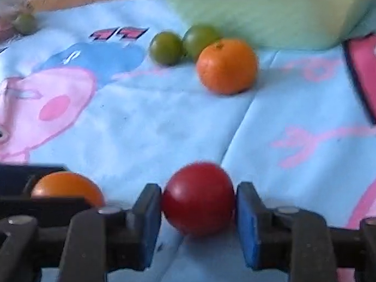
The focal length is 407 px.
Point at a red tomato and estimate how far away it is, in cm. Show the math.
Location: (198, 198)
Opposite edges: (198, 161), (198, 238)
Size in the image = 238 - 161 = 77 px
True size: about 2.8 cm
Distance from the camera = focal length * true size / size in the image = 407 * 2.8 / 77 = 14.8 cm
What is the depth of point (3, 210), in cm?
13.3
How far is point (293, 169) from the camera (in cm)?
18.3
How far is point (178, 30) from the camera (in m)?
0.392
